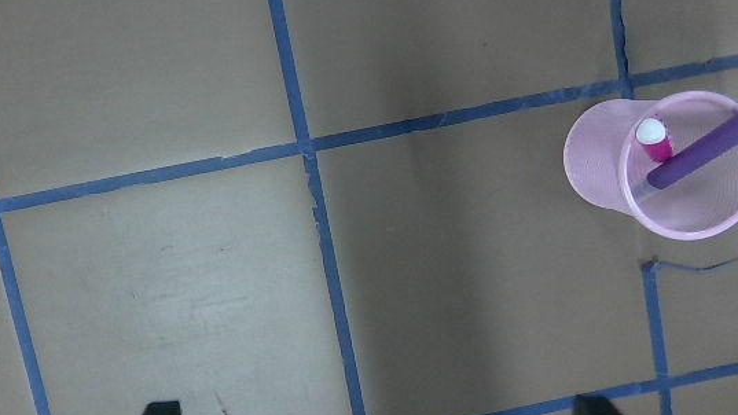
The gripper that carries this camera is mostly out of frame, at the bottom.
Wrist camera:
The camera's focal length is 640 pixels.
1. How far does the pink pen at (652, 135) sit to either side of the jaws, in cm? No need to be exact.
I'd say 17 centimeters right.
